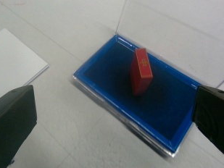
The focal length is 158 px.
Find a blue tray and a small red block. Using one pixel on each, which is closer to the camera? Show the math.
Blue tray: pixel (159, 106), depth ≈ 16.6 cm
Small red block: pixel (141, 71), depth ≈ 13.8 cm
Comparison: 13.8 < 16.6
Answer: small red block
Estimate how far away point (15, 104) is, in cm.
7.1
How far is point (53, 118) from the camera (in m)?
0.180
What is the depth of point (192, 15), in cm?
24.9
